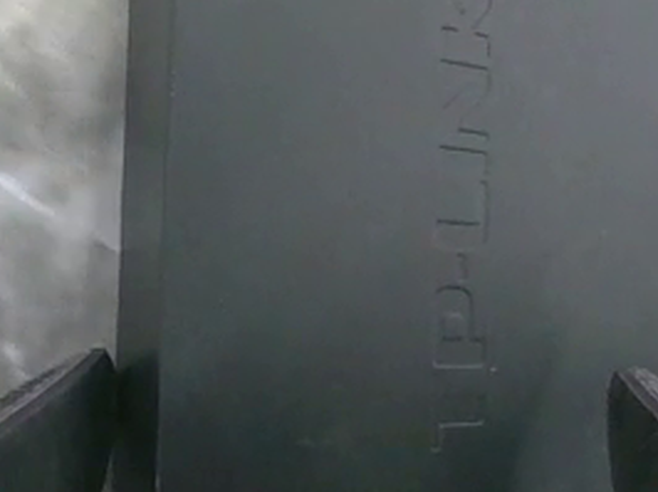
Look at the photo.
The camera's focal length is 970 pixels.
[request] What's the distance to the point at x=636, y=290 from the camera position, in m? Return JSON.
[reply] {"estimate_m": 0.171}
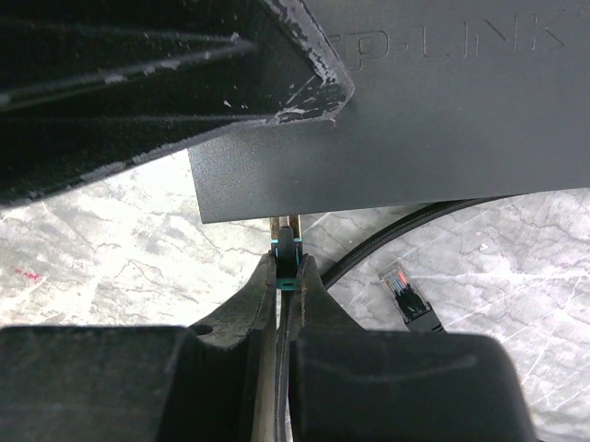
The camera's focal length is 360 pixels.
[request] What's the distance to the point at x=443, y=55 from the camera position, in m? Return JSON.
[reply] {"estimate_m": 0.104}
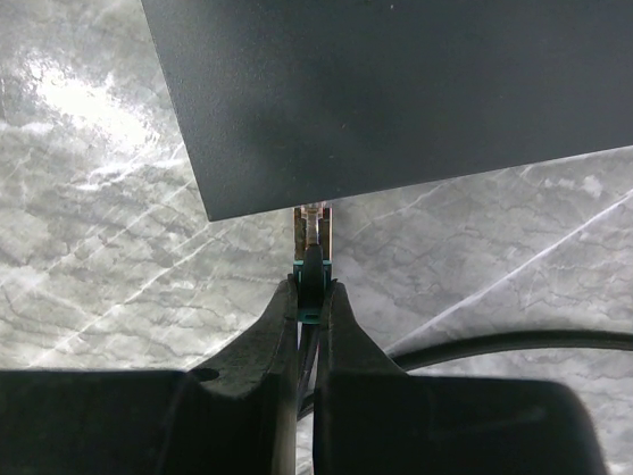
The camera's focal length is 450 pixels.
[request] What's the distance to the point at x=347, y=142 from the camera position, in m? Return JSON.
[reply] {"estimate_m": 0.110}
